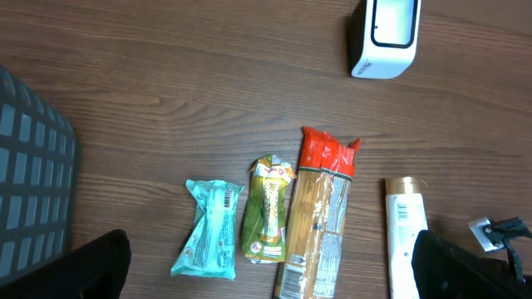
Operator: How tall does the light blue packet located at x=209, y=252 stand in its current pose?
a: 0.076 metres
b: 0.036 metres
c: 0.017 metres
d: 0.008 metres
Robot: b
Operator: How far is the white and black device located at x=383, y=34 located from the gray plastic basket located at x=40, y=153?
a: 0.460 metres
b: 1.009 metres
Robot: a
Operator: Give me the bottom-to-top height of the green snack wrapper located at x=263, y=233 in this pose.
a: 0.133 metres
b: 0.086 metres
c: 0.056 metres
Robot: c
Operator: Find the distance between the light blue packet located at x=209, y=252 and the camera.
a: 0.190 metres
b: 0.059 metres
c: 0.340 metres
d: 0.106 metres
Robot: c
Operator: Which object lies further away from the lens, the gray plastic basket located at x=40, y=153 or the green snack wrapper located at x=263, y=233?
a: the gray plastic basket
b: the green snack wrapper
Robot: b
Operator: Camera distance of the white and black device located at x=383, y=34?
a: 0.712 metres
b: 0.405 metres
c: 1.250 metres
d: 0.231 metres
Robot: b
